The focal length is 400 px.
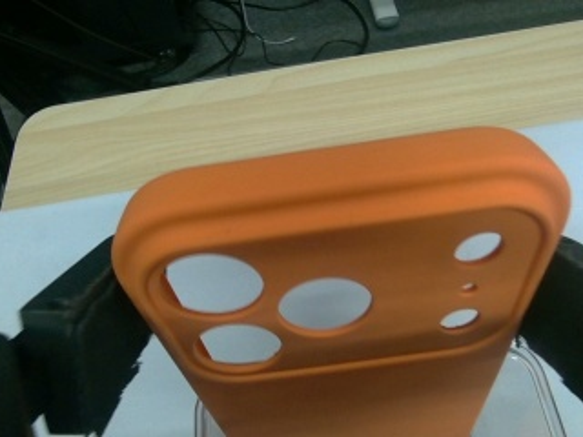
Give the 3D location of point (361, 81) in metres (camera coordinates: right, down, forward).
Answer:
(0.050, -0.098, 0.281)

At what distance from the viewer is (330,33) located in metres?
1.207

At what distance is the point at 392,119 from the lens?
0.869ft

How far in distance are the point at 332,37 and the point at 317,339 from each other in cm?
126.8

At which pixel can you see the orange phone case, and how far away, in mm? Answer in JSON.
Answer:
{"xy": [341, 301], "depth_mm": 196}

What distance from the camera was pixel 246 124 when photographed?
0.278 metres

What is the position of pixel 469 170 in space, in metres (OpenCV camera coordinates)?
(0.025, -0.007, 0.055)

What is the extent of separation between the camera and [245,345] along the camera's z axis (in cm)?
19.6

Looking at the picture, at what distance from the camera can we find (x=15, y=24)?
39.12 inches

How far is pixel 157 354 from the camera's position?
197 millimetres

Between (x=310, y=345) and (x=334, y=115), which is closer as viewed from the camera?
(x=310, y=345)

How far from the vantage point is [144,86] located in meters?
1.170

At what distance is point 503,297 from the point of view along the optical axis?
69 mm

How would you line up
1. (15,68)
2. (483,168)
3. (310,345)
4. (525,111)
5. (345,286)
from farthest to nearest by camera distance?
(15,68) > (525,111) > (345,286) > (310,345) > (483,168)

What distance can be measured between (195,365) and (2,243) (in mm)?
218

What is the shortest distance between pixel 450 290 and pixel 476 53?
0.271 meters

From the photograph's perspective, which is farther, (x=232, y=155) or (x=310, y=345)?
(x=232, y=155)

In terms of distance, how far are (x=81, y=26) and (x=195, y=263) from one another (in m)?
1.117
